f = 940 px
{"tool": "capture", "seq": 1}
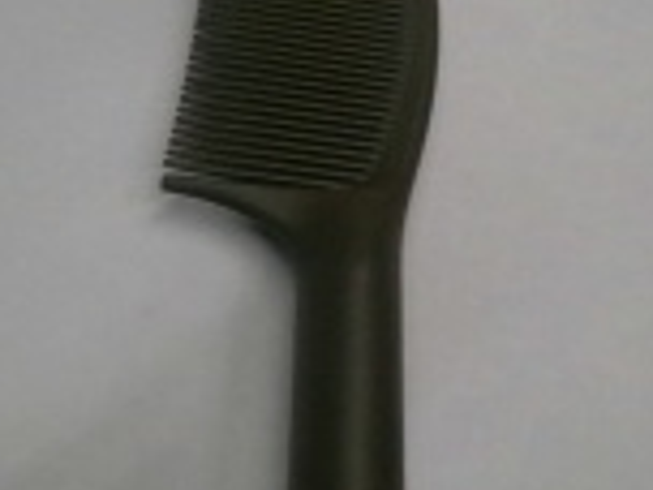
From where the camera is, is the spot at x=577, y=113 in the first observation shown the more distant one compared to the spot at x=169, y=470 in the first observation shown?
yes
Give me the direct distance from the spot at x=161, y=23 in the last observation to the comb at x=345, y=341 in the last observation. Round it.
about 8 cm
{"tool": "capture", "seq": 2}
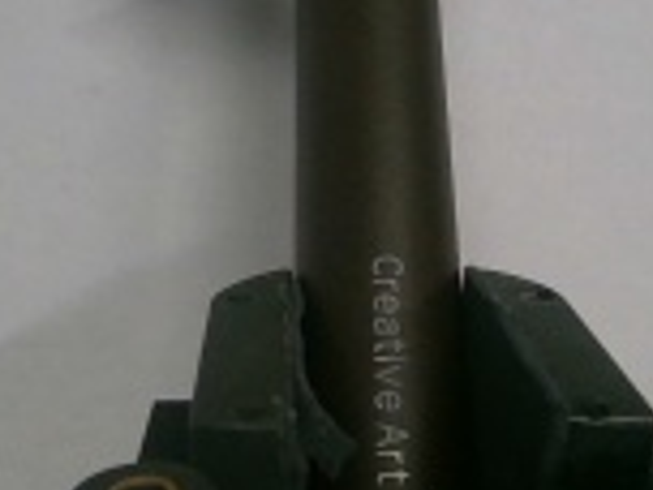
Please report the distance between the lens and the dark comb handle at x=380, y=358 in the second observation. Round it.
about 8 cm
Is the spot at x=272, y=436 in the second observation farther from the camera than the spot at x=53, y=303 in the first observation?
no
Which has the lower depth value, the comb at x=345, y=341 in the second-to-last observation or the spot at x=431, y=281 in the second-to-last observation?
the comb at x=345, y=341 in the second-to-last observation
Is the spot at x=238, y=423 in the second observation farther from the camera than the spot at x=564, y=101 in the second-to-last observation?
no
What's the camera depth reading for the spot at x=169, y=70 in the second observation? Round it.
about 14 cm
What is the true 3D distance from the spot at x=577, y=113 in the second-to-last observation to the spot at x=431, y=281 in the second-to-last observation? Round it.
about 6 cm
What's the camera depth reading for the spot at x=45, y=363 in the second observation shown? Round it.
about 12 cm
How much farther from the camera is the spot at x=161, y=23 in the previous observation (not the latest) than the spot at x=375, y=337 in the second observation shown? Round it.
11 cm
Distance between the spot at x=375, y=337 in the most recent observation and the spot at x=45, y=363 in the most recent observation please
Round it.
about 5 cm
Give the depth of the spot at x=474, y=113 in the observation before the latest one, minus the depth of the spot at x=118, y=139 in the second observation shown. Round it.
7 cm
